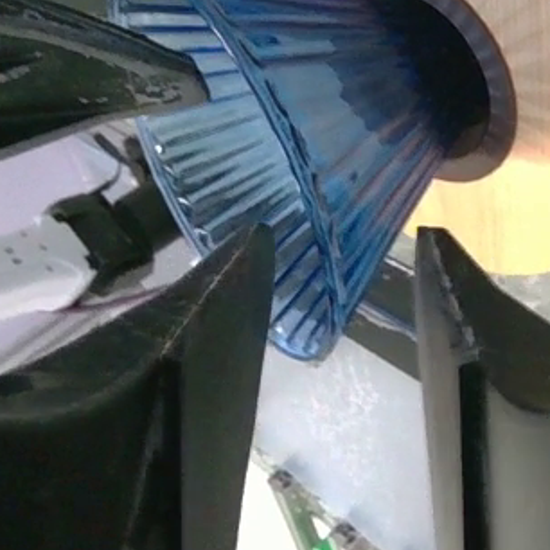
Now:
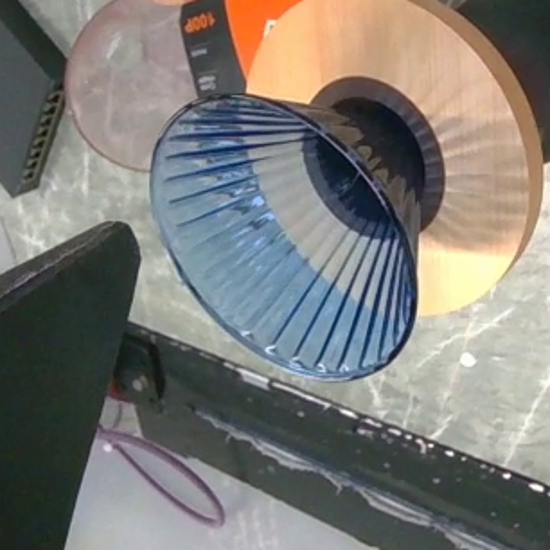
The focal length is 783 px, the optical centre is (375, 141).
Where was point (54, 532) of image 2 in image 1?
on the gripper
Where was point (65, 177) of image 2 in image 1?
hidden
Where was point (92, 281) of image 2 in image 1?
on the gripper
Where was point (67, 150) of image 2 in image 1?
out of view
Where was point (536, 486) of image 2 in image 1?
out of view
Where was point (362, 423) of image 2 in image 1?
hidden
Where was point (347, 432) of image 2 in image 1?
hidden
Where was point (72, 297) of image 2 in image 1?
on the gripper
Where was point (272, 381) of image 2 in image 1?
hidden
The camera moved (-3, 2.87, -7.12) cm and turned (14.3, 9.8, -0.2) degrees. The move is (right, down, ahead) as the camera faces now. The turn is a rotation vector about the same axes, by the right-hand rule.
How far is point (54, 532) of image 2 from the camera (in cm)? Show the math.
Match in image 1: it moves with the camera, so can't triangulate
Depth by eye ~ 11.3 cm
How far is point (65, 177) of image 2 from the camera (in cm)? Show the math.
Match in image 1: hidden, so can't triangulate
Depth by eye ~ 67.8 cm
